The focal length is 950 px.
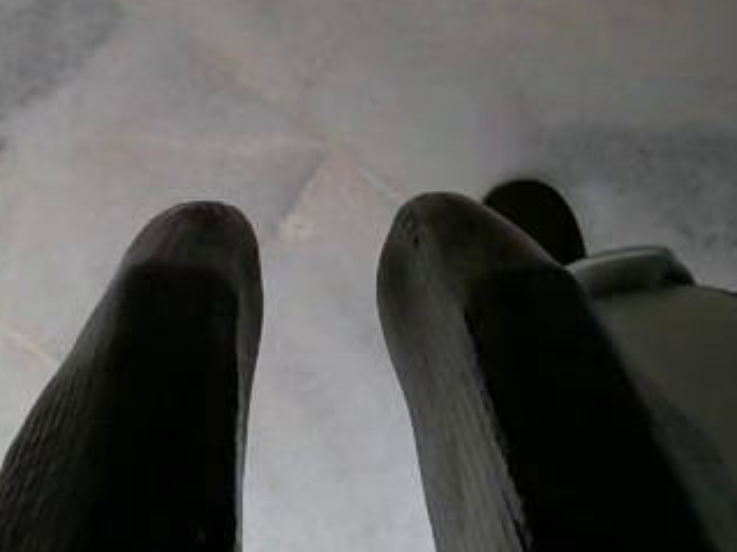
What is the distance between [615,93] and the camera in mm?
656

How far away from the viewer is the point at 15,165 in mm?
687

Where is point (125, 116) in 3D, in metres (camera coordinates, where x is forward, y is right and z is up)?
(0.678, -0.181, 0.118)

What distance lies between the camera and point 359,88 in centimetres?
66.5

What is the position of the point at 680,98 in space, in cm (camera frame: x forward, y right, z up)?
(65.4, 20.9, 12.1)

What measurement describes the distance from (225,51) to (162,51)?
0.048 meters

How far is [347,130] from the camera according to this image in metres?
0.668

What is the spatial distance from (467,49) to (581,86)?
3.18 inches

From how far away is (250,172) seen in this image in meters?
0.675

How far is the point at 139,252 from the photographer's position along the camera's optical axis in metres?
0.094

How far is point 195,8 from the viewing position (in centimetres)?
66.7

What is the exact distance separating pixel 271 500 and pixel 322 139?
0.264 m

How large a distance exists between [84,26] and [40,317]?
0.735 ft

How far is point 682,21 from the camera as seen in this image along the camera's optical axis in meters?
0.649

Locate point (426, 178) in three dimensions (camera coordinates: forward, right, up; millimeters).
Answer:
(667, 39, 69)

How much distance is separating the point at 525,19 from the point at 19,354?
44.7 centimetres

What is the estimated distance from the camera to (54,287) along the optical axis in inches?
27.32

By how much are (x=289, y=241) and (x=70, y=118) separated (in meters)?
0.191
